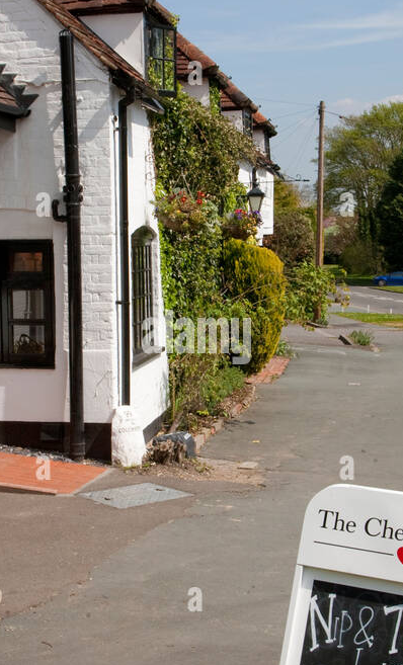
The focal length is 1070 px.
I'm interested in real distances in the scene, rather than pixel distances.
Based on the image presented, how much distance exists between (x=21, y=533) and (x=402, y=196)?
61119 millimetres

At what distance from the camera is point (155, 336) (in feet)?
44.7

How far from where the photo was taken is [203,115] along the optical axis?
583 inches

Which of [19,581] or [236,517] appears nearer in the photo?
[19,581]

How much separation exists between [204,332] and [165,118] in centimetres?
321

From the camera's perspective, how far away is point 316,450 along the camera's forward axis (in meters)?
13.1

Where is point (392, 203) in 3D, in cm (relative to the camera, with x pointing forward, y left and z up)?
(6760, -1198, 804)

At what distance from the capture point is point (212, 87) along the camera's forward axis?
66.0 feet

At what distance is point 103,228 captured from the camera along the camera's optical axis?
449 inches

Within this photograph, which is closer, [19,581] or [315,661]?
[315,661]

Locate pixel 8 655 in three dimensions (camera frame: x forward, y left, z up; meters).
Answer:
(6.19, 1.13, -1.90)

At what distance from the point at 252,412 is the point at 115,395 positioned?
15.3ft

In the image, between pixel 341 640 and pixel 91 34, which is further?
pixel 91 34

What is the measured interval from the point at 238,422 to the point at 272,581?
23.5 feet

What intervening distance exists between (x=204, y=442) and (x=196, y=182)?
13.0 feet

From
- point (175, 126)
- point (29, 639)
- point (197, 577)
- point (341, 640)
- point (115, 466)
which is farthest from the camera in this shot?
point (175, 126)

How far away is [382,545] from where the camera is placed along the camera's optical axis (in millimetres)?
3570

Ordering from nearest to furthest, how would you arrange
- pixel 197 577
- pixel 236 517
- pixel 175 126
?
pixel 197 577 → pixel 236 517 → pixel 175 126

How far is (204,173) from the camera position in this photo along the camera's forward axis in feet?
50.5

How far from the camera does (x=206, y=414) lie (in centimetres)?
1485

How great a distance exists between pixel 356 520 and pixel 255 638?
10.5 feet

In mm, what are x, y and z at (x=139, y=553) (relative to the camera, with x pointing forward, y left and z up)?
(8445, 497, -1761)

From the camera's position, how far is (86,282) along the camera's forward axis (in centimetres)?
1143
